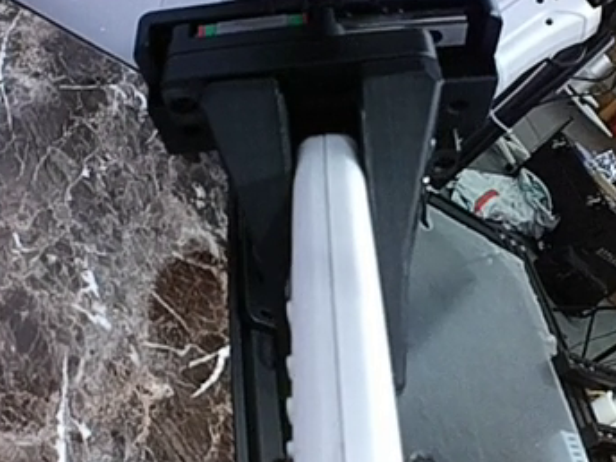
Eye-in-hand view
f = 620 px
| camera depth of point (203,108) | 0.15 m. |
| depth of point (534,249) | 3.46 m. |
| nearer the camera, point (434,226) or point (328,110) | Point (328,110). |
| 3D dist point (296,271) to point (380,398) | 0.03 m. |
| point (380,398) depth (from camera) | 0.09 m. |
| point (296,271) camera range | 0.12 m. |
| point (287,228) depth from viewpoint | 0.14 m. |
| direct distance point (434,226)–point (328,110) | 0.65 m. |
